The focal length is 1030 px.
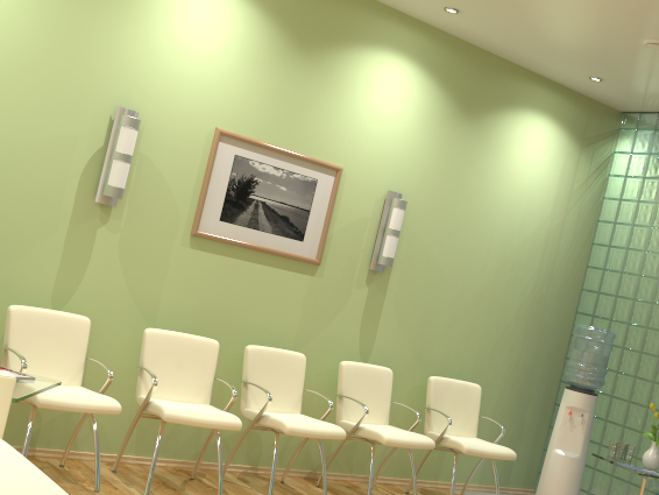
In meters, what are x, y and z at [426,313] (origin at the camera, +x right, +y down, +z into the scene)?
(0.73, 0.50, 7.73)

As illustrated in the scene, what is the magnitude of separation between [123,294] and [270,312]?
1.05 meters

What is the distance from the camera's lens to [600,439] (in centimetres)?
812

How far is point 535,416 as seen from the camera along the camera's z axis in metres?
8.51

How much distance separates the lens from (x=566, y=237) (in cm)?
848

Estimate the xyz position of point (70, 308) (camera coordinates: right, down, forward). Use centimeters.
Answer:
(-152, 36, 622)

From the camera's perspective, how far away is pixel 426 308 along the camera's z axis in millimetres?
7729

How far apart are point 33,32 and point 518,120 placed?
3.77 m

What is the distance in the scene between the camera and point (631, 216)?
8.35 m

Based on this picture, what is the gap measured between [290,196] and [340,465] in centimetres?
201

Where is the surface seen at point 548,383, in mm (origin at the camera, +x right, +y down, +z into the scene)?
(1849, 1148, 8564)

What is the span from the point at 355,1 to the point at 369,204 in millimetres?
1390

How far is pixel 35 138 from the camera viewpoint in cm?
600

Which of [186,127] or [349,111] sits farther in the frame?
[349,111]

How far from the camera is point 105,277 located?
632 centimetres

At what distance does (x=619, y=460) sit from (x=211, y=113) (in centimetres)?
372

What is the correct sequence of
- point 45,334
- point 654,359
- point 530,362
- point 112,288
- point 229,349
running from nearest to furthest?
point 45,334, point 112,288, point 229,349, point 654,359, point 530,362

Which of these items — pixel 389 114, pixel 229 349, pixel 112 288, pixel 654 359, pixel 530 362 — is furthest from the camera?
pixel 530 362

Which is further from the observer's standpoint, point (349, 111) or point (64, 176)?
point (349, 111)

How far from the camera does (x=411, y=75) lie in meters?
7.41

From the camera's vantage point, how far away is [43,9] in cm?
595

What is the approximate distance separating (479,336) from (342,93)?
2265mm

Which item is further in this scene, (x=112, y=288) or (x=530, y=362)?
(x=530, y=362)
